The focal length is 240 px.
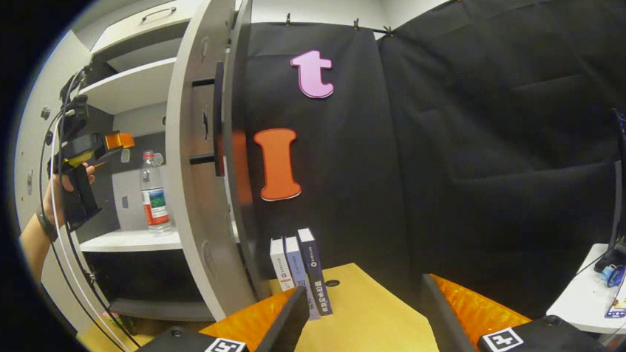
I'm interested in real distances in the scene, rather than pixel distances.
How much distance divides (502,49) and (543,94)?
0.263 metres

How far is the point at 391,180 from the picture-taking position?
1013mm

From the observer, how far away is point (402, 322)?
46.8cm

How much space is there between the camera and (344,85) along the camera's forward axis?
3.348 ft

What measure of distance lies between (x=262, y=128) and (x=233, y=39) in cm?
51.2

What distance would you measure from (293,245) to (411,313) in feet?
1.289

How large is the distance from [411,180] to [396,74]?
61.2 centimetres

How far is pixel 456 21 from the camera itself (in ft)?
2.311

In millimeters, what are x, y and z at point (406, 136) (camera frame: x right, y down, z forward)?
(416, -206, 995)

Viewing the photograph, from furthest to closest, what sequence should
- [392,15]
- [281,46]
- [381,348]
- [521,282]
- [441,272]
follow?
[392,15]
[281,46]
[441,272]
[521,282]
[381,348]

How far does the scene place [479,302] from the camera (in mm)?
81

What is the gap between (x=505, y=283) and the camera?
587 millimetres

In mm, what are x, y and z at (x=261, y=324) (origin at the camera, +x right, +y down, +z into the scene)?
(-30, 81, 93)

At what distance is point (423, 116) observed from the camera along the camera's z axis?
0.929m

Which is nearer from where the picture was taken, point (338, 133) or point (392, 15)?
point (338, 133)

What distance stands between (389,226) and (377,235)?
0.235ft

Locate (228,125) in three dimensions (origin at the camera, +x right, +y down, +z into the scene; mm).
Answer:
(-163, -109, 421)

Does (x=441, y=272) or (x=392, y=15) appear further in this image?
(x=392, y=15)

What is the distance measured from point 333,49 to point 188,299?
4.257 ft

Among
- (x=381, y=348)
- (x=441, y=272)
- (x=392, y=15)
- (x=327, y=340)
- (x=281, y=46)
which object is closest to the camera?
(x=381, y=348)

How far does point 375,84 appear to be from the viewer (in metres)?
1.043

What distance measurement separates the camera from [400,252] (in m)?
0.992

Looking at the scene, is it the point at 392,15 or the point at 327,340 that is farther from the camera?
the point at 392,15
